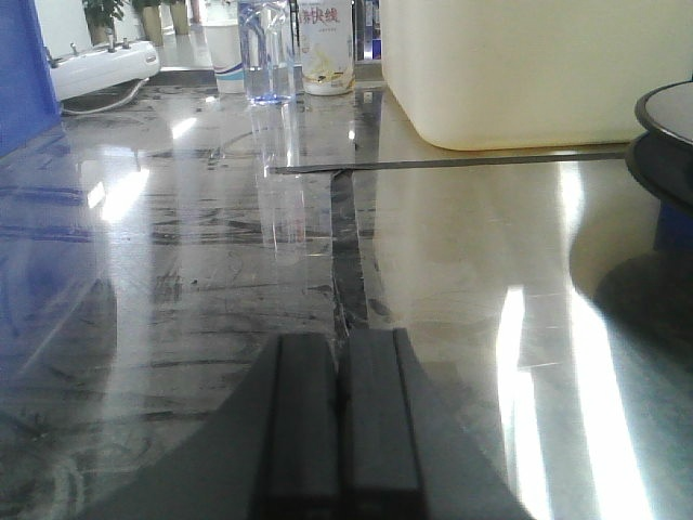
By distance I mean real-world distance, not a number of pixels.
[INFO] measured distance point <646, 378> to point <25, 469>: 231 millimetres
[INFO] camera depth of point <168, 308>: 264 millimetres
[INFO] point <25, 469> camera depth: 183 millimetres
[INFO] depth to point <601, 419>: 194 millimetres
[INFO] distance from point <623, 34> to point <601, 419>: 305 millimetres
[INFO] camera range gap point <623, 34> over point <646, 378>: 172 millimetres
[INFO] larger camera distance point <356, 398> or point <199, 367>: point <199, 367>
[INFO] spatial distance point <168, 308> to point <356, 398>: 199 millimetres
